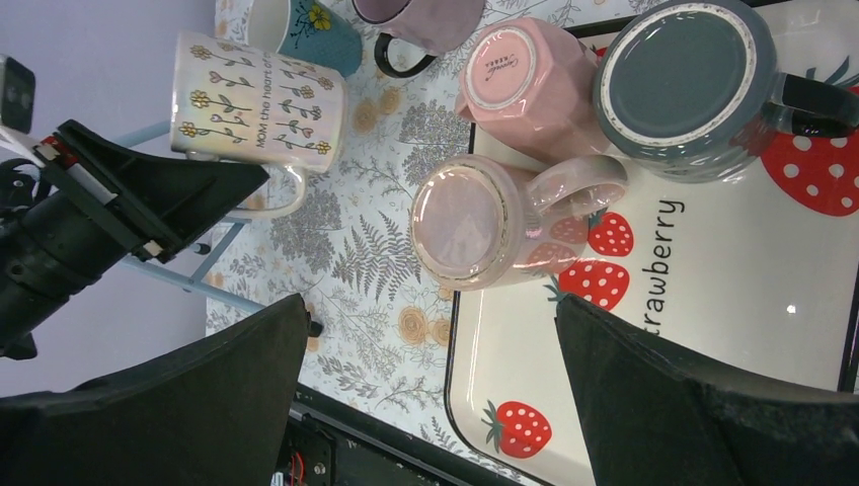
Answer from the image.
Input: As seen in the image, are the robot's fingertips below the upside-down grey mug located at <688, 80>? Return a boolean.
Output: True.
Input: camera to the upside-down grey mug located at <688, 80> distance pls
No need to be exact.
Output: Its depth is about 22cm.
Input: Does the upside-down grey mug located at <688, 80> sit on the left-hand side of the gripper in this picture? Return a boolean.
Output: False
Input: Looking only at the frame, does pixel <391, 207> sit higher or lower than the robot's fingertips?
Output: Pixel <391, 207> is higher in the frame.
